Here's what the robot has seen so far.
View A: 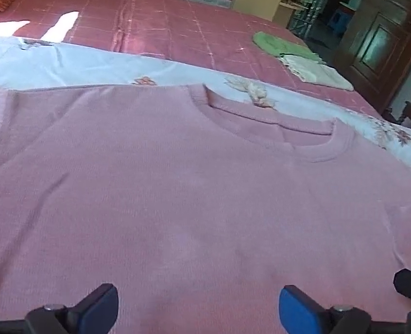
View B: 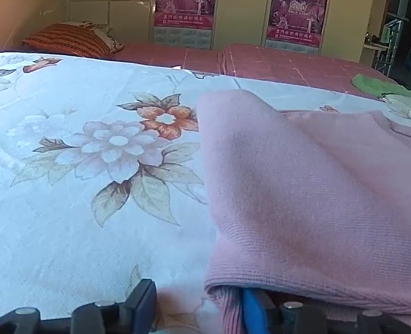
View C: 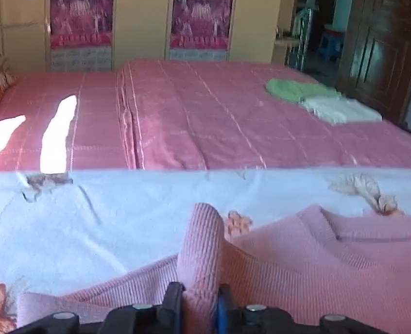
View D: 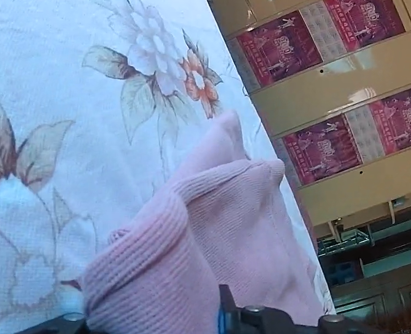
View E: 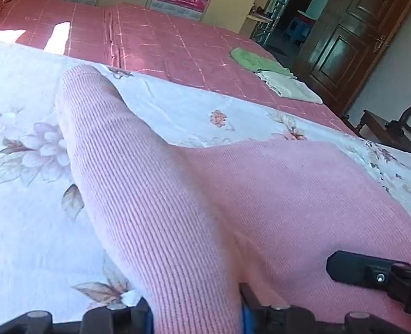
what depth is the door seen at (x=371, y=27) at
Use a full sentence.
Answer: The door seen at (x=371, y=27) lies at roughly 111.3 in from the camera.
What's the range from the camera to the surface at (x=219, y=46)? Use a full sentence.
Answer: In camera coordinates, the surface at (x=219, y=46) has a depth of 67.1 in.
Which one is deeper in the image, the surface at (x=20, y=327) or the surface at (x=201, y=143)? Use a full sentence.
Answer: Of the surface at (x=201, y=143) and the surface at (x=20, y=327), the more remote from the camera is the surface at (x=201, y=143).
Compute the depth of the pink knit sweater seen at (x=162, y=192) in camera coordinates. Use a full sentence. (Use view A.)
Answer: The pink knit sweater seen at (x=162, y=192) sits 9.7 in from the camera.
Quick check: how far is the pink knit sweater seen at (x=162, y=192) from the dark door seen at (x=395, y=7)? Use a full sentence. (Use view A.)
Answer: distance from the pink knit sweater seen at (x=162, y=192) to the dark door seen at (x=395, y=7) is roughly 128.7 in
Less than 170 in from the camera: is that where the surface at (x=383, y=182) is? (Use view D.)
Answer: Yep.
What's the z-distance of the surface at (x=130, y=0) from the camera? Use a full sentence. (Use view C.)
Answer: From the lens, the surface at (x=130, y=0) is about 77.5 in away.
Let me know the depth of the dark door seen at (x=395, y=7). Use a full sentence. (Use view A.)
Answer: Looking through the camera, the dark door seen at (x=395, y=7) is about 104.1 in away.
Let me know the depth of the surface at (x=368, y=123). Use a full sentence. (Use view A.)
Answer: From the lens, the surface at (x=368, y=123) is about 18.5 in away.
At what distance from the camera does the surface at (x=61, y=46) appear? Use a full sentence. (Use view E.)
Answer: The z-distance from the camera to the surface at (x=61, y=46) is 46.6 in.
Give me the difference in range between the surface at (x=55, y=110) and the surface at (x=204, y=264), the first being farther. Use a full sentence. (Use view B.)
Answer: The difference in camera distance, the surface at (x=55, y=110) minus the surface at (x=204, y=264), is 4.7 in.
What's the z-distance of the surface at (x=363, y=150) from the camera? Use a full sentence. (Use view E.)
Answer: In camera coordinates, the surface at (x=363, y=150) has a depth of 24.4 in.
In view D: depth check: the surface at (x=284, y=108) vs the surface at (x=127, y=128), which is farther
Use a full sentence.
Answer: Between the surface at (x=284, y=108) and the surface at (x=127, y=128), the greater distance from the camera belongs to the surface at (x=284, y=108).
